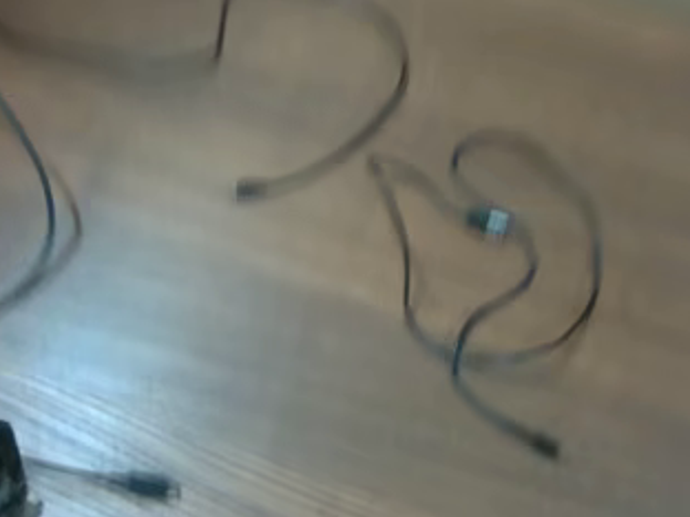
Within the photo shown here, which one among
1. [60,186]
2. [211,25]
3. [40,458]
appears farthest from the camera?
[211,25]

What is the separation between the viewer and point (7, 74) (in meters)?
0.571

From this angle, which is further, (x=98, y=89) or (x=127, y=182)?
(x=98, y=89)

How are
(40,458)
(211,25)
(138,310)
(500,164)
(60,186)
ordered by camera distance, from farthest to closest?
(211,25), (500,164), (60,186), (138,310), (40,458)

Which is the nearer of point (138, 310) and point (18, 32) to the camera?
point (138, 310)

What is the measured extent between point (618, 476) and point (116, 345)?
337 millimetres

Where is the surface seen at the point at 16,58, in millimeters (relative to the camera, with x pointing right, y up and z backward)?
(-265, 162, -579)

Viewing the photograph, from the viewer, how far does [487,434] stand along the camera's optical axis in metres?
0.472

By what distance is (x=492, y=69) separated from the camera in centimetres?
61.2

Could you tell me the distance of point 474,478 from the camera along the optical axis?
45.9cm

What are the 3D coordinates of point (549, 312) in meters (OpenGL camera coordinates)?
(0.147, -0.039, -0.513)

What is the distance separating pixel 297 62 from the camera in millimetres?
599

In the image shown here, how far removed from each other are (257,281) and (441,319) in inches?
5.16

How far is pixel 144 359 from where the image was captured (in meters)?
0.478

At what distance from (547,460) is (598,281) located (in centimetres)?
14.0

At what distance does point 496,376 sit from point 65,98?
390 millimetres

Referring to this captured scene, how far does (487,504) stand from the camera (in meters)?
0.453

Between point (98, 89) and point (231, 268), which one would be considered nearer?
point (231, 268)

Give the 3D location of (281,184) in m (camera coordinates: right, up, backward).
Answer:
(-0.047, 0.057, -0.544)

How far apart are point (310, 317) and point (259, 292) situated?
0.039 meters

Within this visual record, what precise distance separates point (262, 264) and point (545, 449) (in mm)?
228

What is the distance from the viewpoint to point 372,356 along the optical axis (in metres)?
0.490

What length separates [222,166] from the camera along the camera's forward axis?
0.547 metres
